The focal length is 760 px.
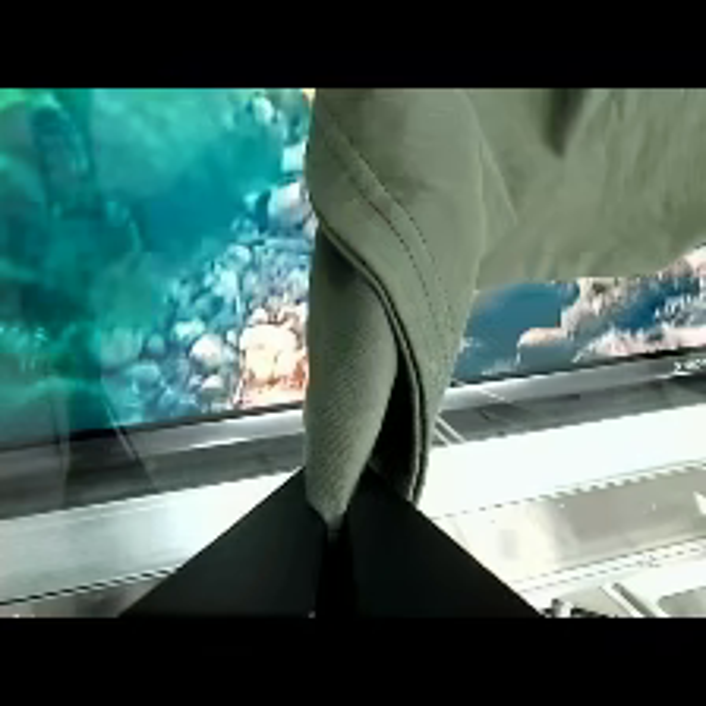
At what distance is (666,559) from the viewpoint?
0.448 meters

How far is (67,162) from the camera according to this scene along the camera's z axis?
0.919 feet

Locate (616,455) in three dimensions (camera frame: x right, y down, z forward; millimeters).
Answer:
(159, 50, 419)

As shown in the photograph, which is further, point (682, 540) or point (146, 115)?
point (682, 540)

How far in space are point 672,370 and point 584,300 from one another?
0.256 feet

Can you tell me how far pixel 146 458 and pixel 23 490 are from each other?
0.053m

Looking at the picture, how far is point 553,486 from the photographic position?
1.350 ft

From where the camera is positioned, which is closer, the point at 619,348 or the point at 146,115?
the point at 146,115

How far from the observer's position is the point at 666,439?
0.426 meters

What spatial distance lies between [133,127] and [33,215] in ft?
0.167

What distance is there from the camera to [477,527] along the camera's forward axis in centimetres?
40.4

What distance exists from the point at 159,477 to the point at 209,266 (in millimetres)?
99

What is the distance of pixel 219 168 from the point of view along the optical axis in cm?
30.4

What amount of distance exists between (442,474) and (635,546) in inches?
5.63

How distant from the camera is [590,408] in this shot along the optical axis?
410mm

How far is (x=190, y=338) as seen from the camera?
32.8 cm

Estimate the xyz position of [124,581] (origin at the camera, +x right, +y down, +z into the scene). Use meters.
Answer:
(-0.094, 0.099, 0.348)

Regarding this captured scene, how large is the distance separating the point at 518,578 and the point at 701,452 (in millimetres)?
130

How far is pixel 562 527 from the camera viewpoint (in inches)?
16.65

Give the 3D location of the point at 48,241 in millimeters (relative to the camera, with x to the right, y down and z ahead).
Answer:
(-109, -48, 293)
